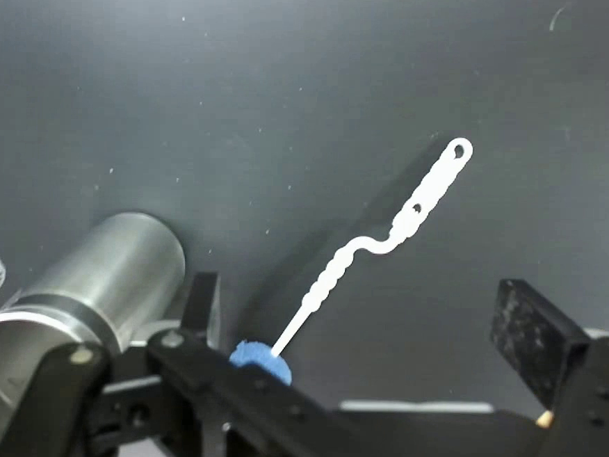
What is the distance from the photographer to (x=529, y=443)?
91 millimetres

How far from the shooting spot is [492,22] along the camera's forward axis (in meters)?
0.462

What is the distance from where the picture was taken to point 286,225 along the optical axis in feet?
1.563

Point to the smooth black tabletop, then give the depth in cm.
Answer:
(92, 110), 44.1 cm

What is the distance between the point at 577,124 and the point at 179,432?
0.485 metres

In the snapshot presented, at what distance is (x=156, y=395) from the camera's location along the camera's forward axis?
110 millimetres

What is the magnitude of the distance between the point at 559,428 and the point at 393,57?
16.39 inches

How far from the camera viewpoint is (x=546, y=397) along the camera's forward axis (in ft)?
0.456

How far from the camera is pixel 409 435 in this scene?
0.090 m

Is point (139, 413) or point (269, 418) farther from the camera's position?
point (139, 413)

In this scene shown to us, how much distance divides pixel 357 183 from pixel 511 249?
0.534ft

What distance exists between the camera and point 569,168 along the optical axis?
0.495 meters

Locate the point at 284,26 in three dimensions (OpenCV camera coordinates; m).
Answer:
(-0.018, -0.174, 0.443)

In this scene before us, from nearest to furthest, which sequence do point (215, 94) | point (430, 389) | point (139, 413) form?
point (139, 413) < point (215, 94) < point (430, 389)

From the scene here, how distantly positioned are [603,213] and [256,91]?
34.6 centimetres

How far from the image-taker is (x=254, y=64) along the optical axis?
44.6cm

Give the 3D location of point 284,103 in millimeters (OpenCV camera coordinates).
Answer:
(-18, -111, 455)

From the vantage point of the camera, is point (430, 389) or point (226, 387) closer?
point (226, 387)
